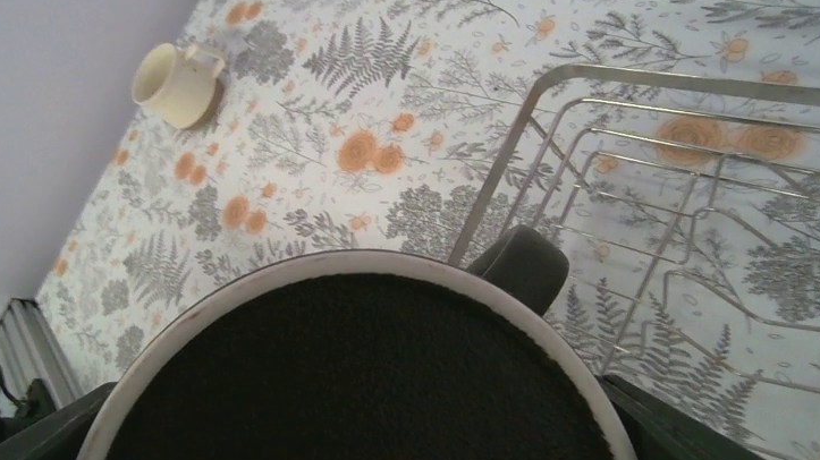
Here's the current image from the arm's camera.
Query: How far are the gripper fingertips from the dish rack @ (649, 199)? Say it as you would aloud.
Result: thirty-one centimetres
